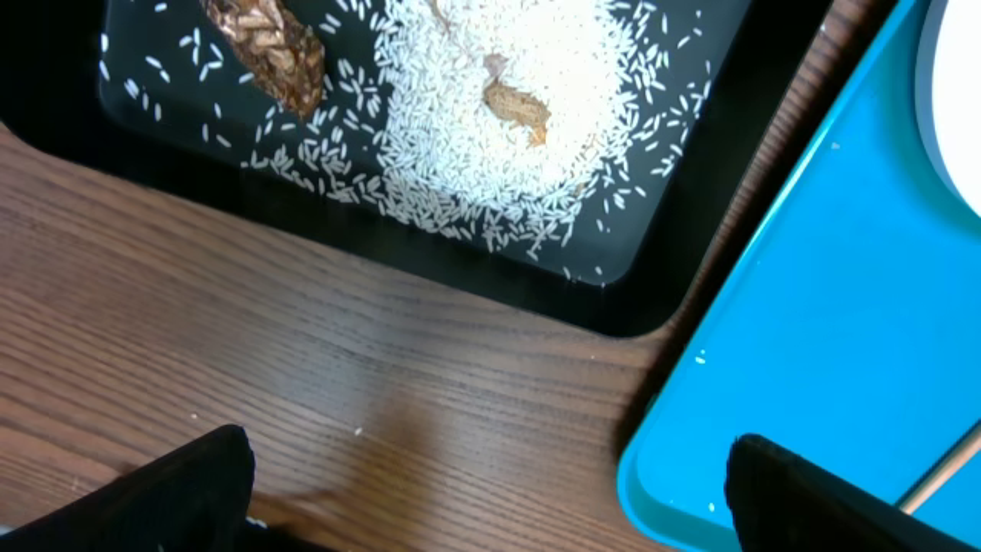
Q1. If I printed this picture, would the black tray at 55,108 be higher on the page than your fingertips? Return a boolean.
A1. True.

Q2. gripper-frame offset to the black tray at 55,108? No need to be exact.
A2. Go 17 centimetres to the left, 5 centimetres up and 13 centimetres forward.

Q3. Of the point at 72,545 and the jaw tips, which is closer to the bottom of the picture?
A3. The point at 72,545 is closer to the bottom edge than the jaw tips.

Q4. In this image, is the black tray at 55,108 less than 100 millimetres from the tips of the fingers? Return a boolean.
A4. False

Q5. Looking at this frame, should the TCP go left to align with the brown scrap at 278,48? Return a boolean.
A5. True

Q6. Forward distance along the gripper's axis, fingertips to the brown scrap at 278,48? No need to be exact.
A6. The brown scrap at 278,48 is 13 centimetres ahead.

